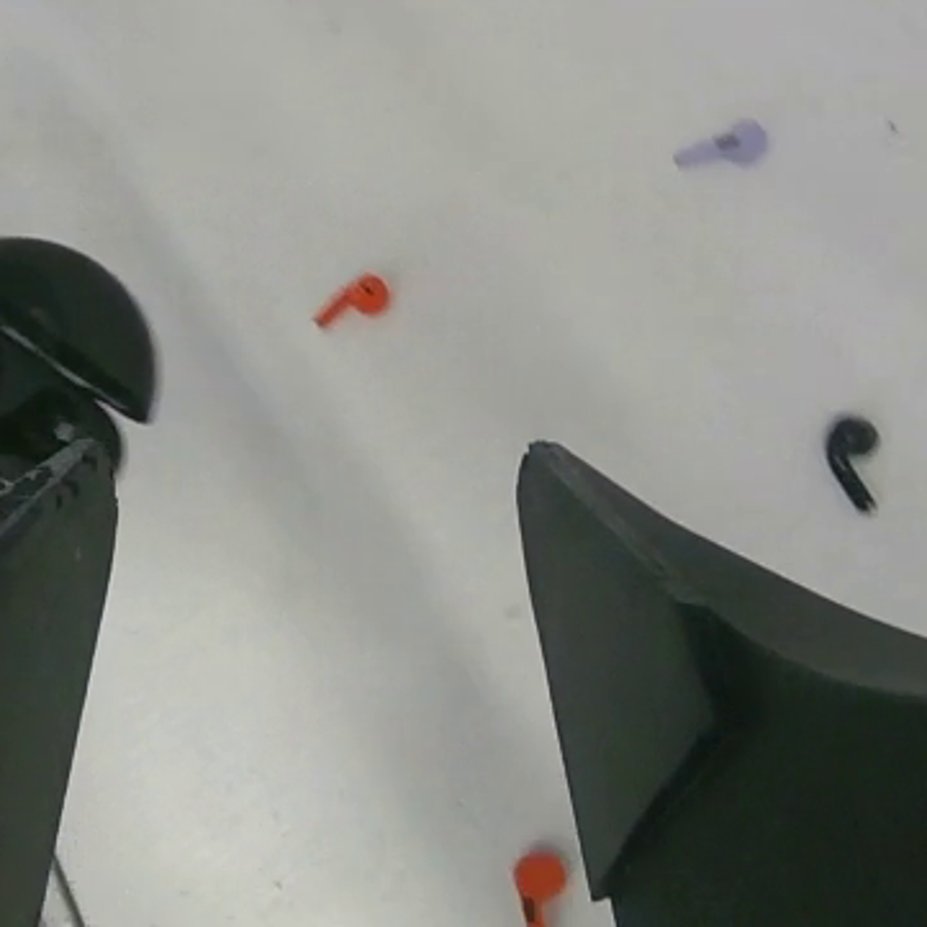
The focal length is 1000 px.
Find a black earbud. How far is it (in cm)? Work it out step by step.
Pixel: (851, 437)
Endpoints: (848, 495), (854, 416)
Span in the image = sqrt((854 - 848)**2 + (495 - 416)**2) = 79 px
Physical span ~ 2.7 cm
Distance = focal length * physical span / span in the image = 1000 * 2.7 / 79 = 34.2 cm
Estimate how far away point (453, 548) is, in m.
0.364
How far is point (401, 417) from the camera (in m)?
0.387
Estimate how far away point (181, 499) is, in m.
0.401
